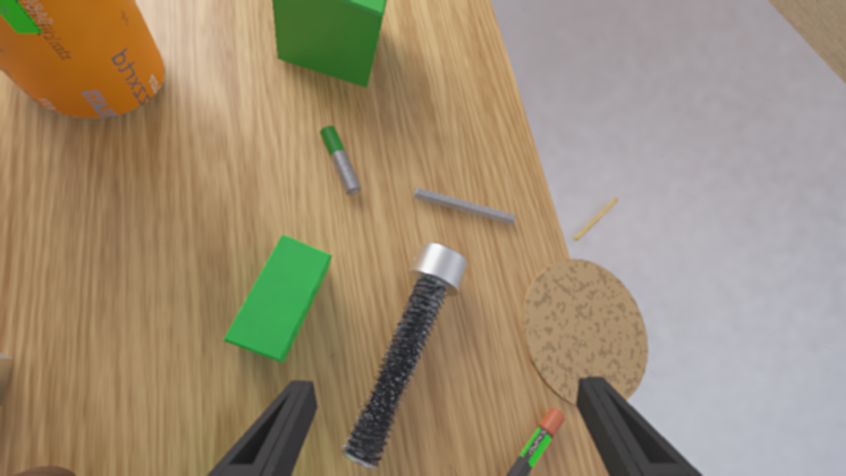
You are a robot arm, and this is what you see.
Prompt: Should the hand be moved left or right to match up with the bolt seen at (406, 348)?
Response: left

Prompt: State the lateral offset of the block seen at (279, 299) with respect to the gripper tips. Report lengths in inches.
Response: 2.9 inches to the left

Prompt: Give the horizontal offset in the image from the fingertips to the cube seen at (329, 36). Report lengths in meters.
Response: 0.067 meters to the left

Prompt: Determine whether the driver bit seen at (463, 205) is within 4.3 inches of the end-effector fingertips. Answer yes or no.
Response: no

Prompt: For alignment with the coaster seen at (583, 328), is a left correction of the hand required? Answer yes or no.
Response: no

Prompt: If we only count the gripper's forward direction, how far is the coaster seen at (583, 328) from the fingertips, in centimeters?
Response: about 12.4 centimeters

